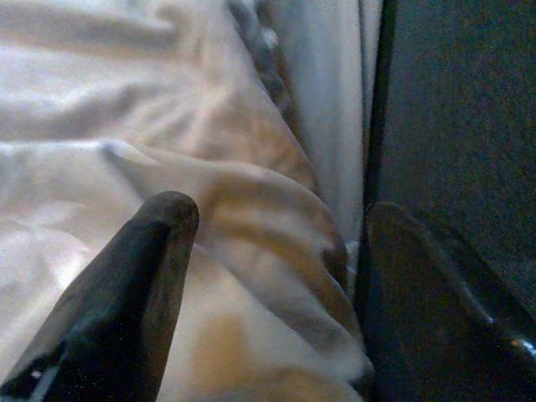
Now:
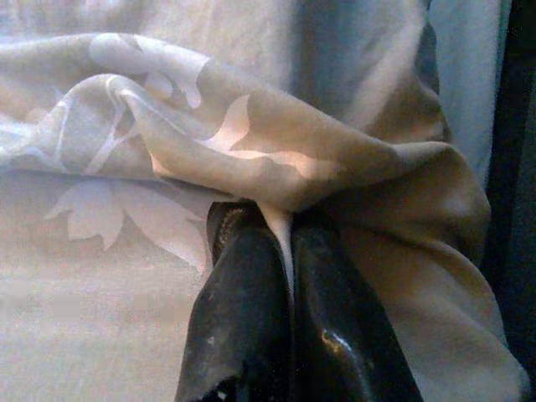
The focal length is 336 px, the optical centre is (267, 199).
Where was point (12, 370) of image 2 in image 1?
out of view
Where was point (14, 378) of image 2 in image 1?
out of view
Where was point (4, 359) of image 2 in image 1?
out of view
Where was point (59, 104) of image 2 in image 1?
[31, 216]
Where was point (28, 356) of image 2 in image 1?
out of view
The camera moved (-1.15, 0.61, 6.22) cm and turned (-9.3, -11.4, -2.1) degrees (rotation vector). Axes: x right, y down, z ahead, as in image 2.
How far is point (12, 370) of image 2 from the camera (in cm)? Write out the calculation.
Same point in image 1: out of view, so can't triangulate
Estimated depth ~ 9.9 cm
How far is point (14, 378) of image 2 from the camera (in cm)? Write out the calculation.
Same point in image 1: out of view, so can't triangulate
Estimated depth ~ 9.8 cm
